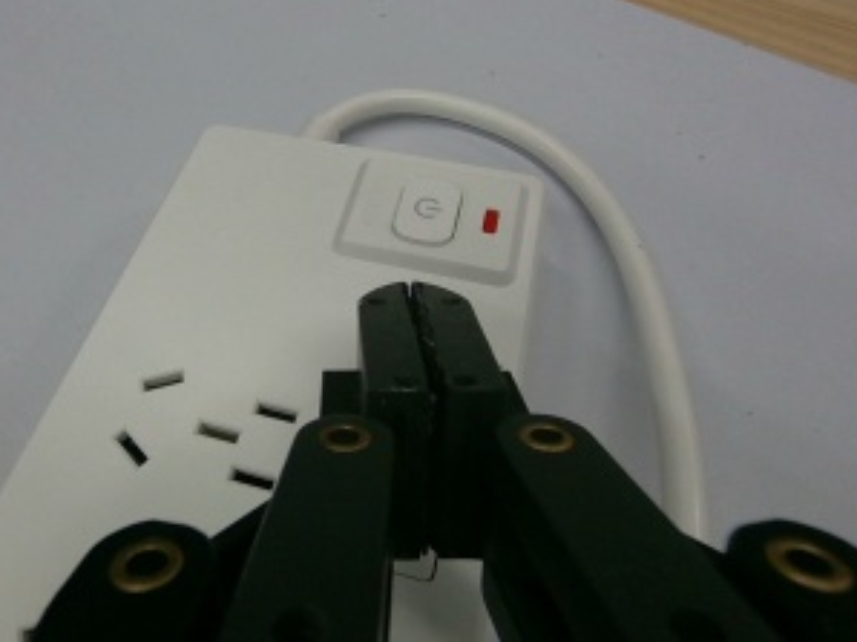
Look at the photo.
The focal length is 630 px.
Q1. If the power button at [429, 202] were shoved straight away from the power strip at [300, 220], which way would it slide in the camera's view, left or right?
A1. right

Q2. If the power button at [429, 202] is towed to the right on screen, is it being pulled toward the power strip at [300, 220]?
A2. no

